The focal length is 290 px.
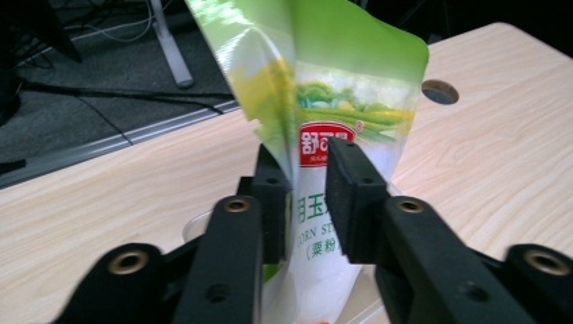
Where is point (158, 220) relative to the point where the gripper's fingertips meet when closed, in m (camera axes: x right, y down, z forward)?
(-0.127, 0.052, 0.156)

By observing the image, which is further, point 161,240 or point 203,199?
point 203,199

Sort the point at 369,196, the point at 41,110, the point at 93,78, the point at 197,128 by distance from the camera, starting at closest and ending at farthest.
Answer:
the point at 369,196 → the point at 197,128 → the point at 41,110 → the point at 93,78

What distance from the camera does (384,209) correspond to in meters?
0.076

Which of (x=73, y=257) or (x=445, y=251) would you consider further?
(x=73, y=257)

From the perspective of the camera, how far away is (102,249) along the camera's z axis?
0.250 m

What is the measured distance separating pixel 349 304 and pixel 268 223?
0.592ft

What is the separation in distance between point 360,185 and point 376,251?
0.021 m

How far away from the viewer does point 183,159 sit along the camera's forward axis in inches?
12.08

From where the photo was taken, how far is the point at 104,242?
254 mm

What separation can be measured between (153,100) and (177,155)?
3.823 feet

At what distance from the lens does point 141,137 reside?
120.4 cm

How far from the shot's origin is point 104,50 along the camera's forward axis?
4.990 feet

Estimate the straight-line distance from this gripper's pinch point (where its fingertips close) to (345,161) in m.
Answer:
0.020

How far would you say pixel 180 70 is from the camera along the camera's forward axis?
4.551ft

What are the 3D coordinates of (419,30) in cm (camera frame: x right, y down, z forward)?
(62.1, -61.8, 136.2)

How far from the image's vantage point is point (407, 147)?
0.328 meters

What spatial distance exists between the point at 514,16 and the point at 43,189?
1.366 m

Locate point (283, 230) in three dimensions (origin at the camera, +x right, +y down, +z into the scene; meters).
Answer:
(-0.001, 0.020, 0.086)

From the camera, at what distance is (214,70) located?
145.0 cm

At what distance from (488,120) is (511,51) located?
0.182m

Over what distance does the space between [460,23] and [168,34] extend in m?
1.402

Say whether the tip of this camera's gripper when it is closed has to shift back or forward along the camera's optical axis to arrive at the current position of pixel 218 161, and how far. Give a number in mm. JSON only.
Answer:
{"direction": "forward", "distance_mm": 196}

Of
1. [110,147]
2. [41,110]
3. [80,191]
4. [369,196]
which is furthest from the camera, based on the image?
[41,110]

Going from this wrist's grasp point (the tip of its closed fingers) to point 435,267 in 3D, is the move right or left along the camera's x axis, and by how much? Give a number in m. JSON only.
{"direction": "right", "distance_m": 0.019}

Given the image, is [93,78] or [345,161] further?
[93,78]

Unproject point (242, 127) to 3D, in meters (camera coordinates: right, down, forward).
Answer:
(-0.050, -0.040, 0.336)
